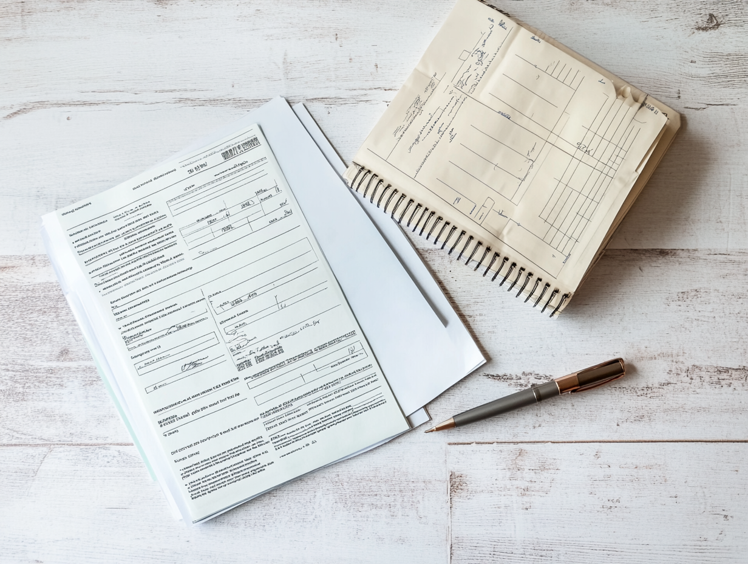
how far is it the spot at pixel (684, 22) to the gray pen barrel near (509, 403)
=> Around 30.8 centimeters.
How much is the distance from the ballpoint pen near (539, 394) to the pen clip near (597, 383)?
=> approx 4.2 centimeters
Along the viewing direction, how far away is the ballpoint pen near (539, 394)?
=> Somewhere near 46.4 centimeters.
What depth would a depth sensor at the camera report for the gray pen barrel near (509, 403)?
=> Approximately 46.6 centimeters.
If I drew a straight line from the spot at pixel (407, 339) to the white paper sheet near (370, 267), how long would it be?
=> roughly 5.9 centimeters
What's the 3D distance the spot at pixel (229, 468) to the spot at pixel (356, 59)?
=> 31.6 centimeters
